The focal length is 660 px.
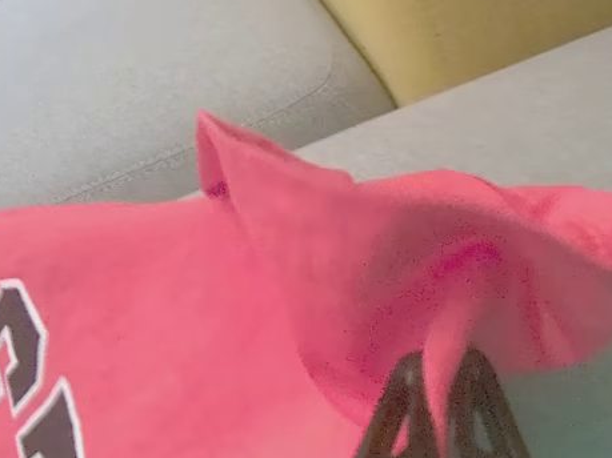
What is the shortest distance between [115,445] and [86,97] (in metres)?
0.496

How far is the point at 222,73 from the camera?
59.1 cm

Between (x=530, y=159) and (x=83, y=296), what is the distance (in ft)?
0.559

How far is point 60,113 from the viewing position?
0.619m

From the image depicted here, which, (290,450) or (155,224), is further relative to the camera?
(155,224)

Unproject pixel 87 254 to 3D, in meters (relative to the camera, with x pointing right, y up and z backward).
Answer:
(-0.064, -0.009, -0.212)

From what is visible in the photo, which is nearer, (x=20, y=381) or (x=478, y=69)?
(x=20, y=381)

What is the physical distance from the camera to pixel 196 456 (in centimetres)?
16.4

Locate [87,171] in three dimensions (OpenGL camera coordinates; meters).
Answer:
(-0.163, 0.042, -0.553)

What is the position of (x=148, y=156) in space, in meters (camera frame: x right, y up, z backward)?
(-0.117, 0.053, -0.546)

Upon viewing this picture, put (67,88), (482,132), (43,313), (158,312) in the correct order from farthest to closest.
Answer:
(67,88)
(482,132)
(43,313)
(158,312)

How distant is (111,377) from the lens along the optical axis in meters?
0.189

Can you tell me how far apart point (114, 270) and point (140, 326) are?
22 mm

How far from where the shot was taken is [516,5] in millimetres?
448

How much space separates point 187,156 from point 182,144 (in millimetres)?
11

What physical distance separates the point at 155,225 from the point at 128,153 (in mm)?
362

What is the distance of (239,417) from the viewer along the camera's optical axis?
0.164 meters

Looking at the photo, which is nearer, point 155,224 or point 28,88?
point 155,224

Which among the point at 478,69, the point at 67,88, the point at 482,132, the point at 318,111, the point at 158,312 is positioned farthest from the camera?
the point at 67,88

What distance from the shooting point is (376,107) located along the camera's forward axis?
0.567 meters

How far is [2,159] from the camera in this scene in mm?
596

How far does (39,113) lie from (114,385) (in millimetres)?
498

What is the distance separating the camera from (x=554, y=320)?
0.127m
